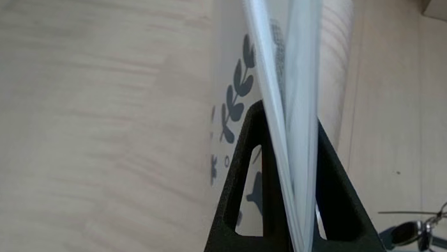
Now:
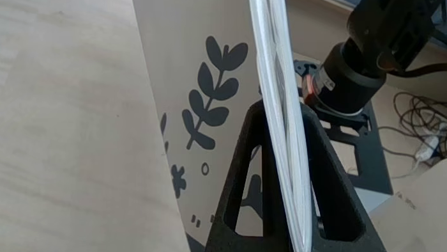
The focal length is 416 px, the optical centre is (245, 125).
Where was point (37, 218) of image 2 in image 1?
[168, 210]
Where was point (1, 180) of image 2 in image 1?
[142, 174]
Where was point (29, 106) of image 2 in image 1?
[170, 106]
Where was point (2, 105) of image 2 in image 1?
[149, 105]
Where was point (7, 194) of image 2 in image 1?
[146, 186]
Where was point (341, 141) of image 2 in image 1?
out of view
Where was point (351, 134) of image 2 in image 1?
out of view
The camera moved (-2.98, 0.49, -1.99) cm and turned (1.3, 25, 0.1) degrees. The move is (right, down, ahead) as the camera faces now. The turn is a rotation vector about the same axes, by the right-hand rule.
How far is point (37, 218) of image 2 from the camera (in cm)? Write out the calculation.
In image 1: (168, 210)
Lens distortion: small
Corrected for the turn = (168, 210) rotated by (-1.3, -25, -0.1) degrees = (-53, 239)
Shift in x = -53 - 37 = -90 px
Pixels from centre = -53 - 245 = -298 px
Depth = (focal length × move right - pixels from centre × move ahead) / shift = (416 × (-2.98) - (-298) × (-1.99)) / (-90) = (-1239.68 - 593.02) / (-90) = -1832.7 / (-90) = 20.4 cm
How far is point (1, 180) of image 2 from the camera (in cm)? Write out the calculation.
In image 1: (142, 174)
Lens distortion: small
Corrected for the turn = (142, 174) rotated by (-1.3, -25, -0.1) degrees = (-91, 198)
Shift in x = -91 - 1 = -92 px
Pixels from centre = -91 - 245 = -336 px
Depth = (focal length × move right - pixels from centre × move ahead) / shift = (416 × (-2.98) - (-336) × (-1.99)) / (-92) = (-1239.68 - 668.64) / (-92) = -1908.32 / (-92) = 20.7 cm
